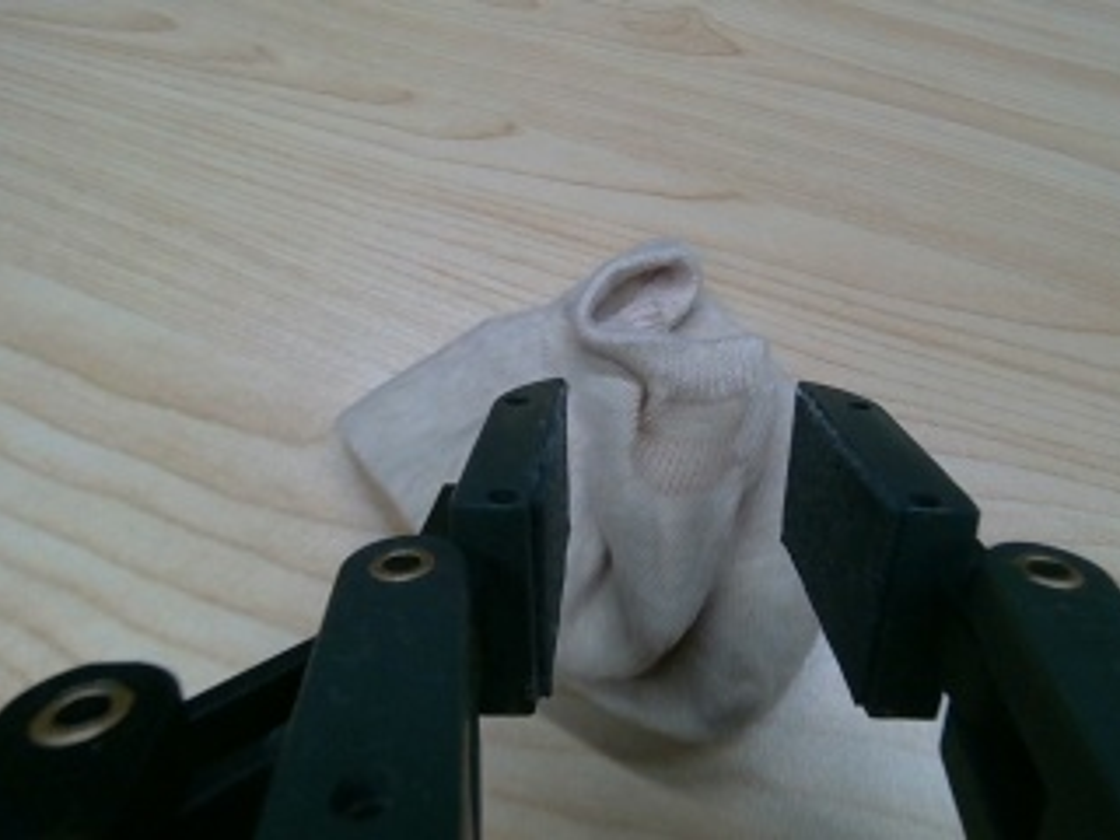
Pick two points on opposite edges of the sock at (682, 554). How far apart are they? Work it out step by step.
Actual size ≈ 9.0 cm
Endpoints: (493, 319), (785, 681)
Apparent size = √((785 − 493)² + (681 − 319)²) = 465 px
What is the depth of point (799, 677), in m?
0.134
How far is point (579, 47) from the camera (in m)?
0.232
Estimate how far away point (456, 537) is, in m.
0.073
